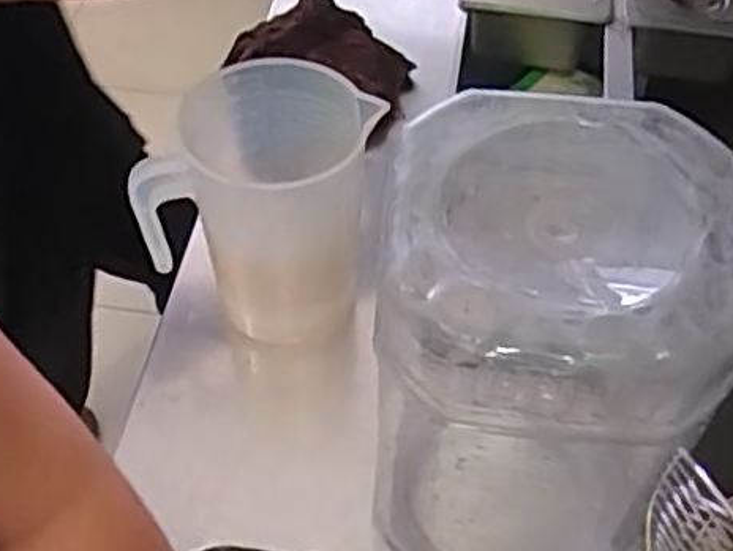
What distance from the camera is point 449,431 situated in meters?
0.450

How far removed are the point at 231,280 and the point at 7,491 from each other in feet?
1.140

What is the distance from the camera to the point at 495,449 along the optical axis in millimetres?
452

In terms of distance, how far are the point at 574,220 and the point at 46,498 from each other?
0.875 feet

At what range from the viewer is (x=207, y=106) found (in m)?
0.674

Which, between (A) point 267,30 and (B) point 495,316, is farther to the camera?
(A) point 267,30

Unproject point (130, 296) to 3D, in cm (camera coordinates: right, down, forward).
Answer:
(-39.8, 3.5, 158.0)

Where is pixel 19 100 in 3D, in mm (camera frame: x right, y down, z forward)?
(-419, -212, 1142)

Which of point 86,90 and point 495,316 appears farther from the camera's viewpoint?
point 86,90

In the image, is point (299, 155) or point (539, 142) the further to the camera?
point (299, 155)

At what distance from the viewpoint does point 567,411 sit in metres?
0.421

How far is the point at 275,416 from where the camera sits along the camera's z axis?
80.5 centimetres

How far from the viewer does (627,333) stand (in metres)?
0.395

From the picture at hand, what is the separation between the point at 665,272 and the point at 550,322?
0.194ft

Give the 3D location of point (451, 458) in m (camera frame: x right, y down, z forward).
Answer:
(0.043, 0.093, 0.469)

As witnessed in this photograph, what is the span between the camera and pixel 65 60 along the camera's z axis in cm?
113.6

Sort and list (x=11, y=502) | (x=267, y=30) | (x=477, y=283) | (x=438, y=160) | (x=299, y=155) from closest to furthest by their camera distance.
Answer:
(x=11, y=502), (x=477, y=283), (x=438, y=160), (x=299, y=155), (x=267, y=30)

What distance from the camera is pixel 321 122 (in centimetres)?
70.3

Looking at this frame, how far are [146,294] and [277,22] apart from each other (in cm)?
78.8

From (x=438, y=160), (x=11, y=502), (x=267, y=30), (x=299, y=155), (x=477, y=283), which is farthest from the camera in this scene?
(x=267, y=30)

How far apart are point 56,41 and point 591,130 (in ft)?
2.681

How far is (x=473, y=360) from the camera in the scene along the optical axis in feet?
1.331

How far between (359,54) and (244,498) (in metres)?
0.463
